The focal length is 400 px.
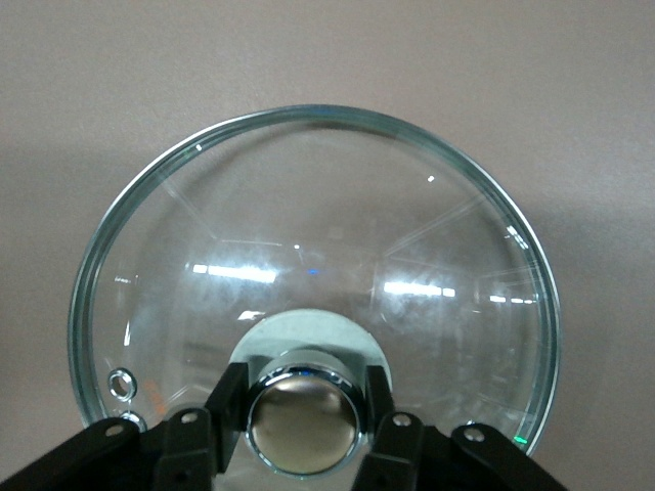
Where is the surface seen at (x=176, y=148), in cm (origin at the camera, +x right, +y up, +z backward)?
(-7.0, 4.6, -17.9)

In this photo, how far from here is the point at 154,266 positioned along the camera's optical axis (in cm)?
20.5

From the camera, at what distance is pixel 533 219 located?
20.0cm

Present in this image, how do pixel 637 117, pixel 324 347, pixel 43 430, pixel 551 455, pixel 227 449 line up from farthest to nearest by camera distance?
pixel 43 430
pixel 551 455
pixel 637 117
pixel 324 347
pixel 227 449

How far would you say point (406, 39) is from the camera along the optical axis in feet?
0.63

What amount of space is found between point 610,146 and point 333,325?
16.2 centimetres

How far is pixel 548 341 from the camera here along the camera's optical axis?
0.19 meters

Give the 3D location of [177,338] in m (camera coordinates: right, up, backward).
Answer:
(-0.083, -0.048, -0.213)

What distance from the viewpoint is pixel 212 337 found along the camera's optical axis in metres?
0.21

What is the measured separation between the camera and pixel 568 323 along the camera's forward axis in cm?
20.6

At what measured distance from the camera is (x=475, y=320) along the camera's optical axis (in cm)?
20.2

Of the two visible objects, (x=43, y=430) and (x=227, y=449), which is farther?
(x=43, y=430)

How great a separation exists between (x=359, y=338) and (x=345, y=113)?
0.10m

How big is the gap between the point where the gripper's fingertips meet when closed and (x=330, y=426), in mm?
35

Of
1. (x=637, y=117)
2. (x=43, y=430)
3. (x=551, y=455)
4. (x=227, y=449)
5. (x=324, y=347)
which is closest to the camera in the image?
(x=227, y=449)

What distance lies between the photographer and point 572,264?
7.93 inches

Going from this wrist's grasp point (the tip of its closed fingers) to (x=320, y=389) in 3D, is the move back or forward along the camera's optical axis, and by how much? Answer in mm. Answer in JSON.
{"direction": "back", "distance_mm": 35}

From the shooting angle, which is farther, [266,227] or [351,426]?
[266,227]

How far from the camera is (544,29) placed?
0.19 metres

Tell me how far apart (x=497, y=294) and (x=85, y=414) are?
0.691 ft

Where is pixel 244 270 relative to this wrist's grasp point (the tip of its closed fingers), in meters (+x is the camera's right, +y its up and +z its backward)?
(-0.034, 0.052, -0.040)

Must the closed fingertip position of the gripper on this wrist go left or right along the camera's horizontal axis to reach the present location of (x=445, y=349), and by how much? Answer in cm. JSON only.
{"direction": "right", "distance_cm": 7.0}

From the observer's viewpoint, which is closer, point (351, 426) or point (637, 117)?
point (351, 426)

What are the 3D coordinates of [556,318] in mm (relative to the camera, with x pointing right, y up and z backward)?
(108, -33, -188)

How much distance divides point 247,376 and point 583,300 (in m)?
0.17

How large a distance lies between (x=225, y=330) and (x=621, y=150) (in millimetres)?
218
